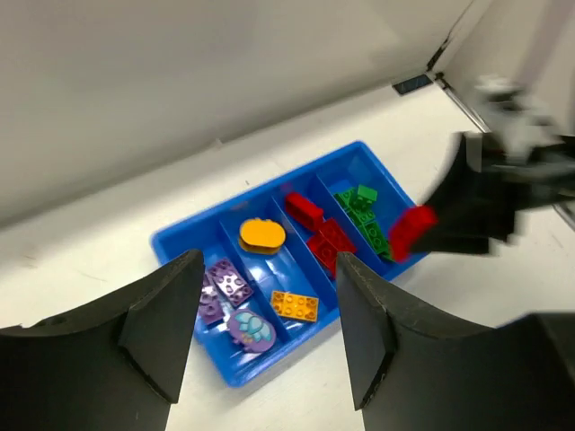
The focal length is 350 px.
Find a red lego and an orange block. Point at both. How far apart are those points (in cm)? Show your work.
Red lego: at (300, 208), depth ≈ 51.2 cm
Orange block: at (292, 305), depth ≈ 47.4 cm
Gap across the image ≈ 13.2 cm
Depth gap = 51.2 - 47.4 = 3.8 cm
Distance = sqrt(gap across the image^2 + depth gap^2) = sqrt(13.2^2 + 3.8^2) = 13.7 cm
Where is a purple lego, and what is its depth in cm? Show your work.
Location: (225, 274)
Opposite edges: (215, 263), (244, 300)
Size in pixels = sqrt((244 - 215)^2 + (300 - 263)^2) = 47 px
Actual size ≈ 6.3 cm
Distance from the camera = focal length * actual size / size in pixels = 350 * 6.3 / 47 = 46.9 cm
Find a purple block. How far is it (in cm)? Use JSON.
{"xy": [210, 312], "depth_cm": 45.1}
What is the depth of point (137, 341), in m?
0.09
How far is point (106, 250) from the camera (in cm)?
48.0
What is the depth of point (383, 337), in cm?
7.9
